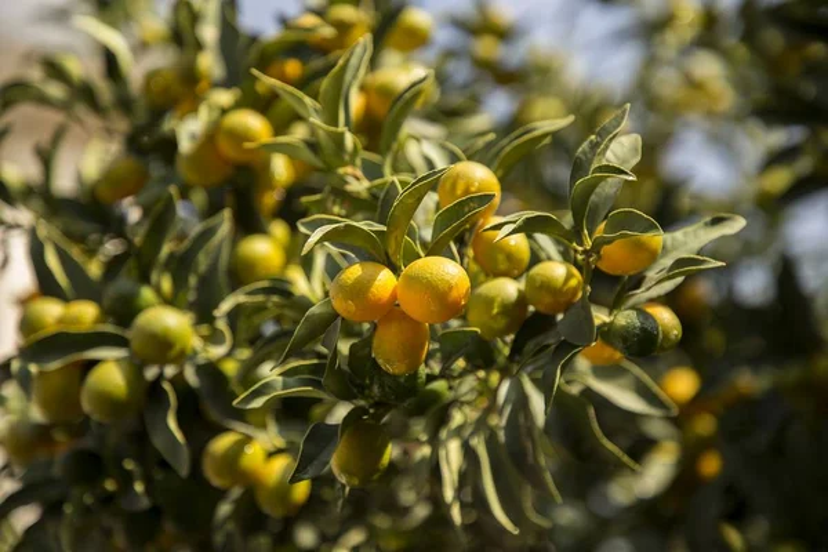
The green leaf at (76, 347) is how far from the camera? 62.9 centimetres
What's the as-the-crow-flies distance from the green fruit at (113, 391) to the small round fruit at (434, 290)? 17.4 centimetres
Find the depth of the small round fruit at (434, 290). 52.7 centimetres
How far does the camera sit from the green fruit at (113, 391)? 62.1 centimetres
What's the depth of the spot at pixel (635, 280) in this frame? 59.1 centimetres
